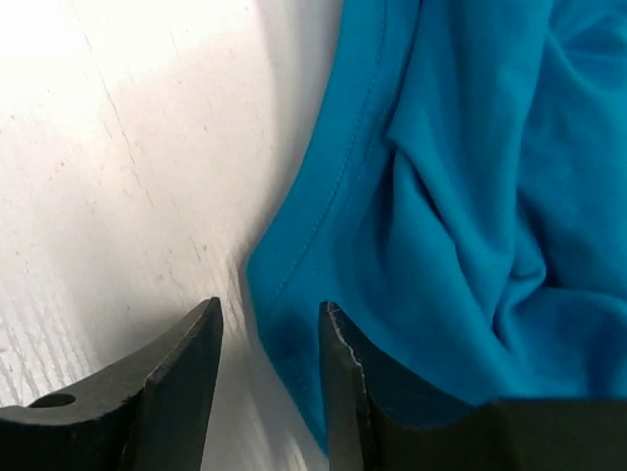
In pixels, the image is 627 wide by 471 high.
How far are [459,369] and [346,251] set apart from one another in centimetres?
5.1

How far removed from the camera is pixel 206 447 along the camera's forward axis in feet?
0.498

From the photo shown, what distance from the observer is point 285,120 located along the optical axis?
0.181 m

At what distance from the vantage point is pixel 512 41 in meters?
0.148

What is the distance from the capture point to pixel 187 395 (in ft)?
0.311

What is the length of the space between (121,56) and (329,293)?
4.19 inches

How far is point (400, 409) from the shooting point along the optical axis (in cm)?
7.2

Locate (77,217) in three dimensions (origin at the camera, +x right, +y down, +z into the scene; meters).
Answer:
(-0.075, -0.006, 0.152)

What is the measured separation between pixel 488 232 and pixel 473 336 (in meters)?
0.032

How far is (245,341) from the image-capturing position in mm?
162

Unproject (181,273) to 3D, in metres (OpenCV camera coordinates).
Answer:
(-0.043, 0.012, 0.159)

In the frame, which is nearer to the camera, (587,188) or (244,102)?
(587,188)

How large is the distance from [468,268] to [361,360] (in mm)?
66

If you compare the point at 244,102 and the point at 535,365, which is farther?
the point at 244,102

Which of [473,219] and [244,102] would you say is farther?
[244,102]

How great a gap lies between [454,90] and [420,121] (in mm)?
14

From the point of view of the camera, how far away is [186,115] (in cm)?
17.0

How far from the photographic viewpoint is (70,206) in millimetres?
152

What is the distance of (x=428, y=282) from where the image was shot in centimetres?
14.8

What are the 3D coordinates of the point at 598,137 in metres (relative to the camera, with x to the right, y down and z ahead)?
(0.087, -0.030, 0.156)

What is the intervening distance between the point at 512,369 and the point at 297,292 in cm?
6.9
